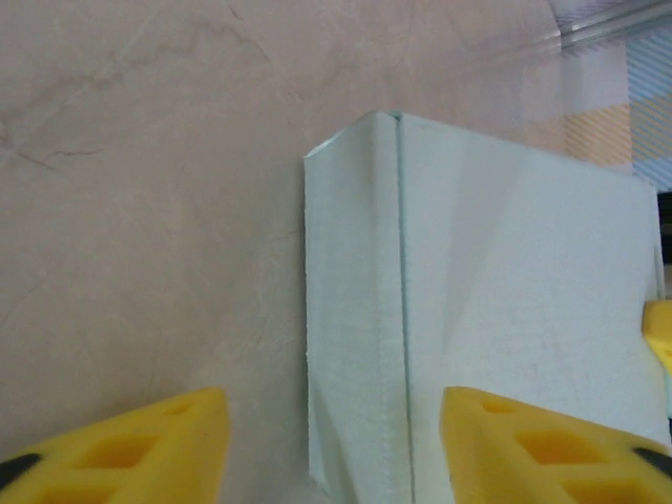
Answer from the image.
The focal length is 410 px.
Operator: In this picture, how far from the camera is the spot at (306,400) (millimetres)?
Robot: 131 millimetres
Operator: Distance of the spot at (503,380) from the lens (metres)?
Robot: 0.110 metres
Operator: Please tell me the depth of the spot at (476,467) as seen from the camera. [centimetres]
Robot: 7.3 centimetres
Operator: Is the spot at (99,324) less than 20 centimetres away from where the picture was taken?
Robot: yes
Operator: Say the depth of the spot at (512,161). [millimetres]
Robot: 120 millimetres
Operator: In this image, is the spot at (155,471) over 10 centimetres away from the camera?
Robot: no
